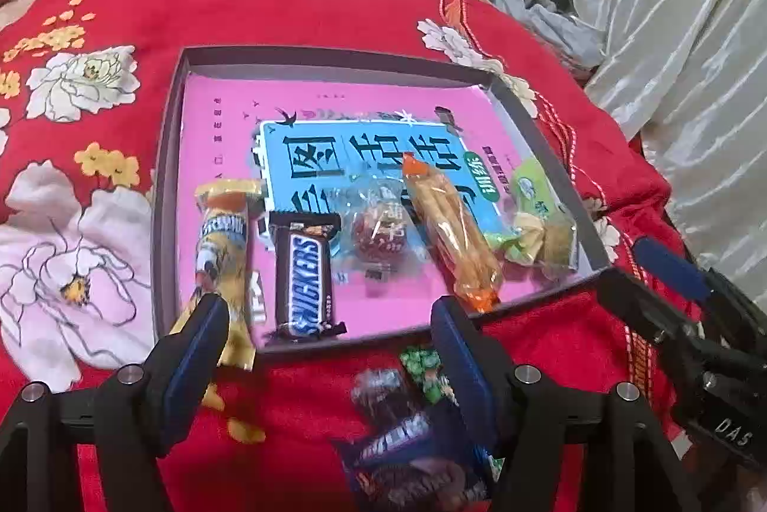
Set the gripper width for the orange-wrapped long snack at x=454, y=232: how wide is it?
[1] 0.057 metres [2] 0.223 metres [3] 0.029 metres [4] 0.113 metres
3
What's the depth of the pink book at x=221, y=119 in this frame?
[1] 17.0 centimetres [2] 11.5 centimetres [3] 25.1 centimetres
3
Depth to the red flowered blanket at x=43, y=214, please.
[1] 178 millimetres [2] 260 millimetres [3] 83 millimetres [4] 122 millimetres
1
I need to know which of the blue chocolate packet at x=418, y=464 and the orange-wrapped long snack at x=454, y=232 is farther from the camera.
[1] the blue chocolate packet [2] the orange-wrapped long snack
2
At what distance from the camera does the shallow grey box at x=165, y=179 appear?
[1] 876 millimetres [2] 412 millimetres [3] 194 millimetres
3
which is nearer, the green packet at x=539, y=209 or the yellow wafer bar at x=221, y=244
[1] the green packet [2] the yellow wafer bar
2
